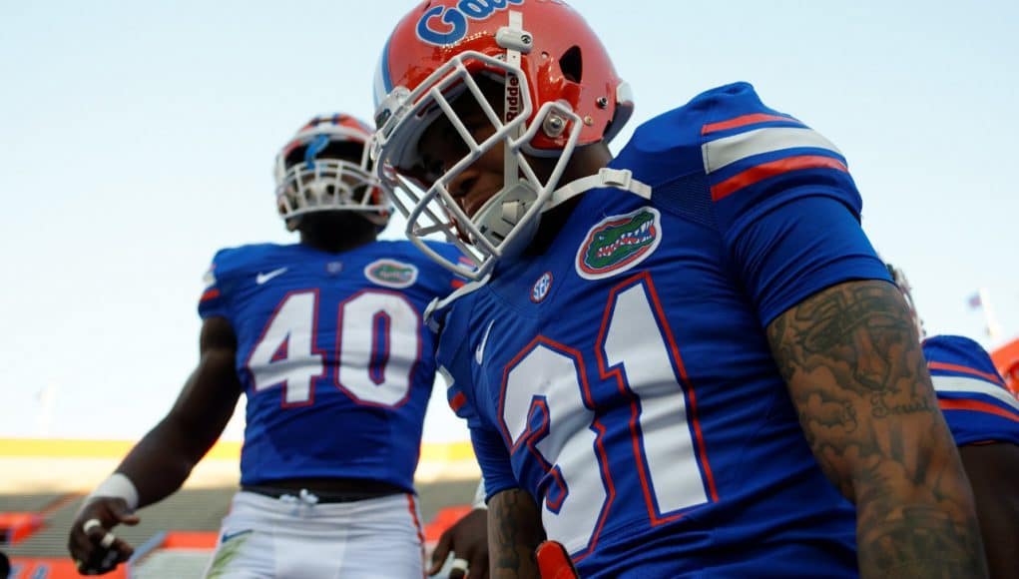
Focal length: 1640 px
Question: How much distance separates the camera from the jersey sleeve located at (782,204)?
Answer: 170.0 cm

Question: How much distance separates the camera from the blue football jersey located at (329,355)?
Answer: 300.3 cm

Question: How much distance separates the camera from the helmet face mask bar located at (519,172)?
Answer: 197.0 cm

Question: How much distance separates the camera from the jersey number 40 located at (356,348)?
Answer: 301.3 cm

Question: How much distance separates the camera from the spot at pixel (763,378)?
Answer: 171.6 cm

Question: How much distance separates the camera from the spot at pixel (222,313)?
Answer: 318.5 cm

